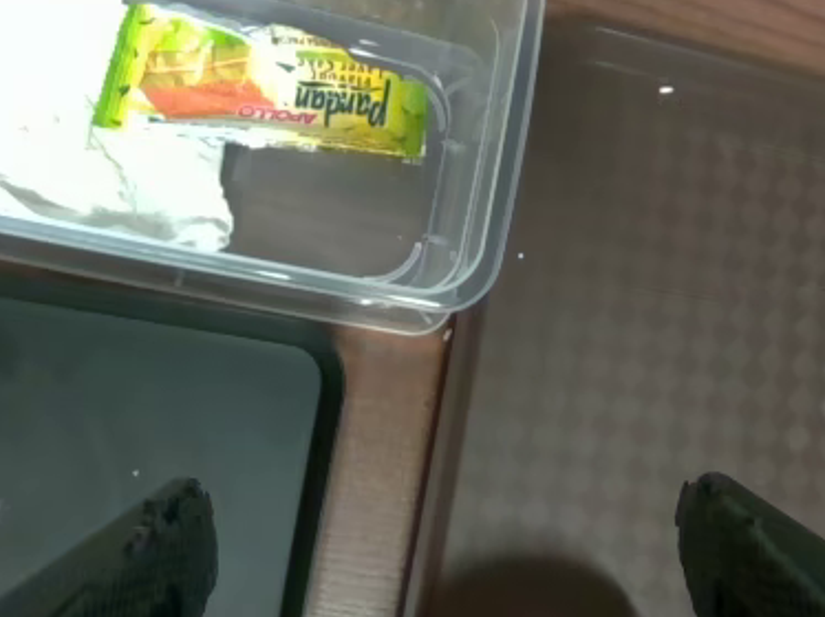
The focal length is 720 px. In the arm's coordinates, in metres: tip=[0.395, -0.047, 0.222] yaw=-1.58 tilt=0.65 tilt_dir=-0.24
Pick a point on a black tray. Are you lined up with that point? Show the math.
Black tray: pixel (3, 410)
Where the gripper would land if lowered vertically: (352, 426)
Offset right in the picture ~ -0.146 m
Offset up in the picture ~ 0.007 m
Picture right, in the arm's axes = (cos(yaw), sin(yaw)) = (cos(-1.58), sin(-1.58)) = (-0.009, -1.000)
Picture up, in the arm's axes = (-sin(yaw), cos(yaw)) = (1.000, -0.009)
Move = offset right * picture right + offset up * picture up = -0.146 * (-0.009, -1.000) + 0.007 * (1.000, -0.009) = (0.008, 0.146) m
New position = tip + move = (0.395, -0.047) + (0.008, 0.146) = (0.403, 0.099) m
Distance to move = sqrt(0.008**2 + 0.146**2) = 0.146 m
Lined up (within 0.02 m)? 0.146 >= 0.02, so no
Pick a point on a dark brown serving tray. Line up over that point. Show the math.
Dark brown serving tray: pixel (704, 333)
Where the gripper would land if lowered vertically: (352, 426)
Offset right in the picture ~ 0.168 m
Offset up in the picture ~ 0.044 m
Picture right, in the arm's axes = (cos(yaw), sin(yaw)) = (cos(-1.58), sin(-1.58)) = (-0.009, -1.000)
Picture up, in the arm's axes = (-sin(yaw), cos(yaw)) = (1.000, -0.009)
Move = offset right * picture right + offset up * picture up = 0.168 * (-0.009, -1.000) + 0.044 * (1.000, -0.009) = (0.042, -0.168) m
New position = tip + move = (0.395, -0.047) + (0.042, -0.168) = (0.437, -0.215) m
Distance to move = sqrt(0.042**2 + (-0.168)**2) = 0.173 m
Lined up already (within 0.02 m)? 0.173 >= 0.02, so no
